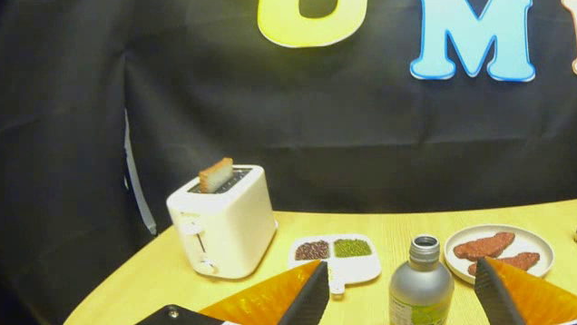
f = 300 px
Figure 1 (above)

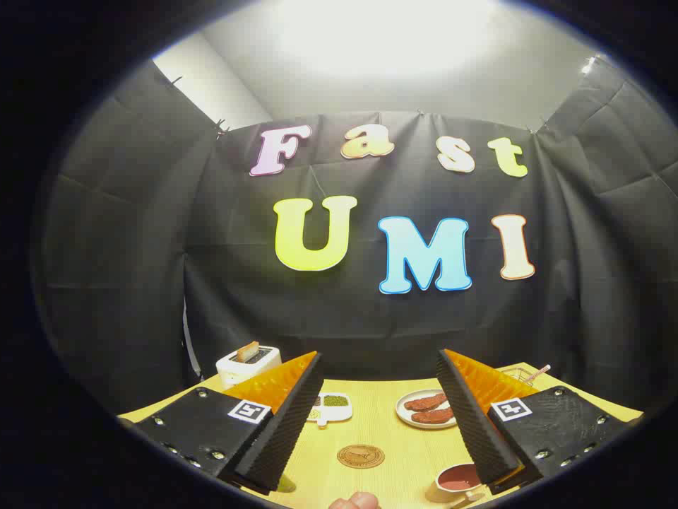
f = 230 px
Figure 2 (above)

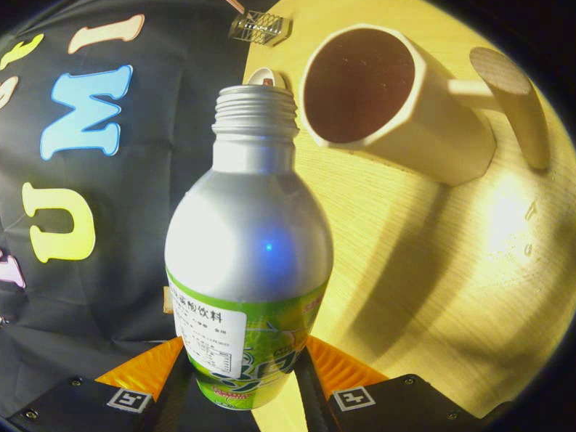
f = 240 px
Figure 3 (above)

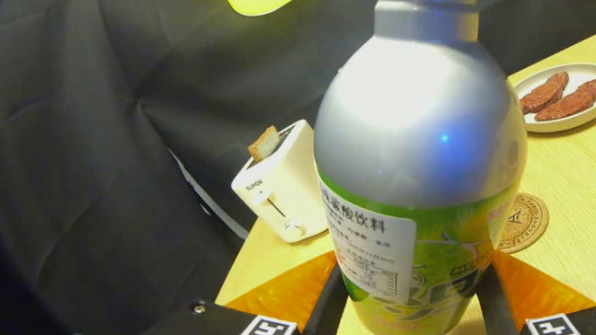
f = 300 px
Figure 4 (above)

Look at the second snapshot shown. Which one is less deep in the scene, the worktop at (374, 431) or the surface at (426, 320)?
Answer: The worktop at (374, 431)
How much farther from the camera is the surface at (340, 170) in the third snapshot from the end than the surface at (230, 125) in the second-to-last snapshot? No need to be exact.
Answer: 34 inches
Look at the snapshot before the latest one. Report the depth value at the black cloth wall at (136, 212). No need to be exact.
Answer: Approx. 25 inches
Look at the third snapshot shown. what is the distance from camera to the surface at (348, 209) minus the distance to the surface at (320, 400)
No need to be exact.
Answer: Approx. 8 inches
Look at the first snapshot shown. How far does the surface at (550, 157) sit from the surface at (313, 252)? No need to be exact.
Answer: Approx. 27 inches
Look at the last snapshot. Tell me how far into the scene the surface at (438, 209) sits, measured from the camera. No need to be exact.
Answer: Approx. 3 inches
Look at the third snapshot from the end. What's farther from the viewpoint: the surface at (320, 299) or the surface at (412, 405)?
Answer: The surface at (320, 299)
